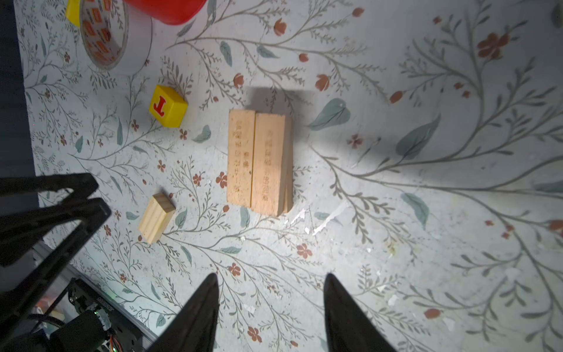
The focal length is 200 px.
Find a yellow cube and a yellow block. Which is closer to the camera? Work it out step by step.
Yellow cube: at (169, 106), depth ≈ 19.9 cm
Yellow block: at (73, 12), depth ≈ 23.1 cm
Depths: 19.9 < 23.1
Closer to the camera: yellow cube
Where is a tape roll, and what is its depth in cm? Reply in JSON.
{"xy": [116, 30], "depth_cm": 24.0}
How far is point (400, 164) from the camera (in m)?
0.142
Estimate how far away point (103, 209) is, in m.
0.138
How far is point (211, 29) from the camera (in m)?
0.187
